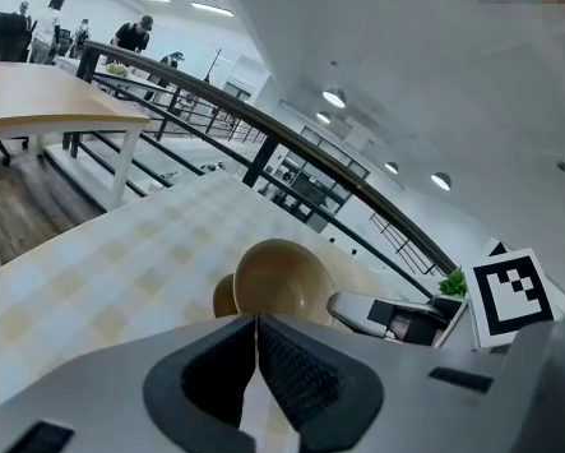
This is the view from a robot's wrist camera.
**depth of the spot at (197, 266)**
27.8 centimetres

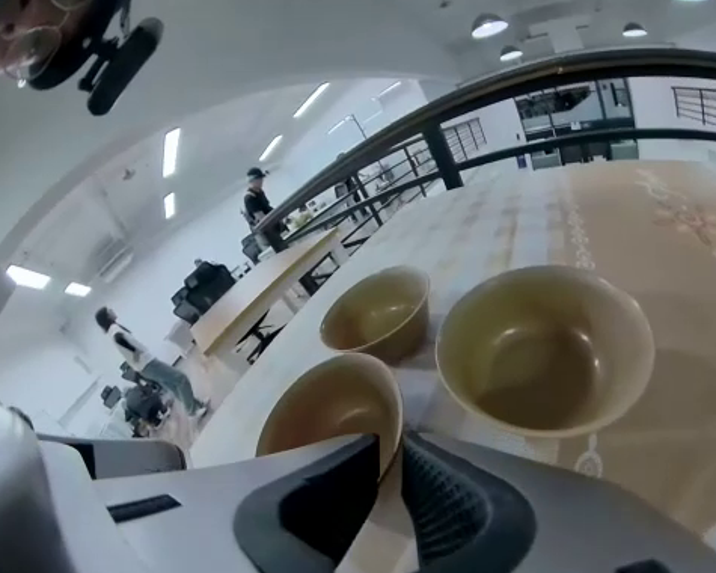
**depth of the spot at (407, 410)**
15.1 centimetres

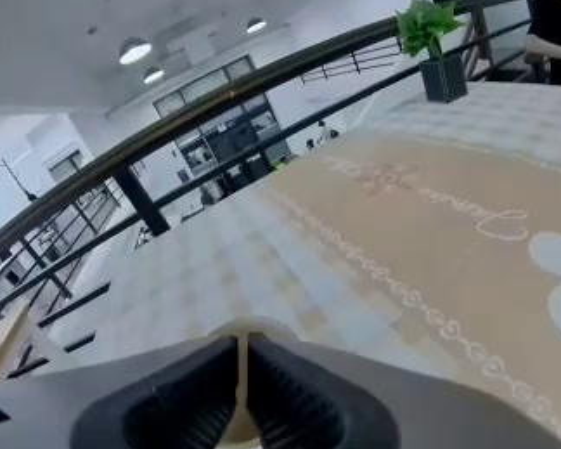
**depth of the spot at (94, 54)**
333.4 centimetres

